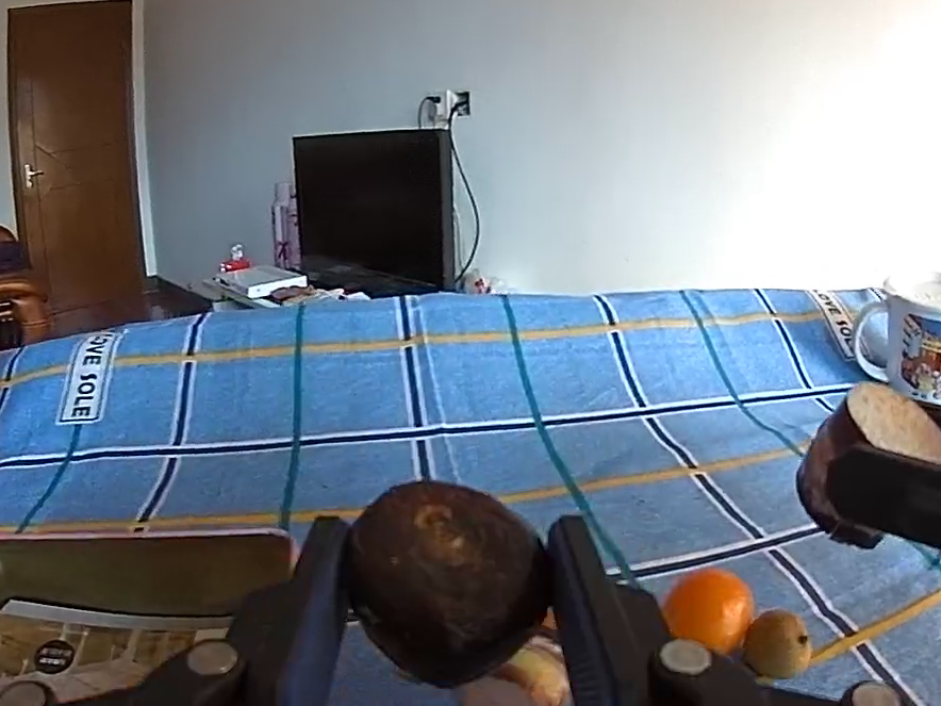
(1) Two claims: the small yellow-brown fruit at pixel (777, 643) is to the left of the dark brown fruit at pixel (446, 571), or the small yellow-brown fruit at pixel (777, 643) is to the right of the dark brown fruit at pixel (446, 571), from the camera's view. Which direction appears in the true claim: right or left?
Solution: Right
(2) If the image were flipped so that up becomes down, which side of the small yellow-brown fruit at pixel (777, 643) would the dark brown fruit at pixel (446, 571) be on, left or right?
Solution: Left
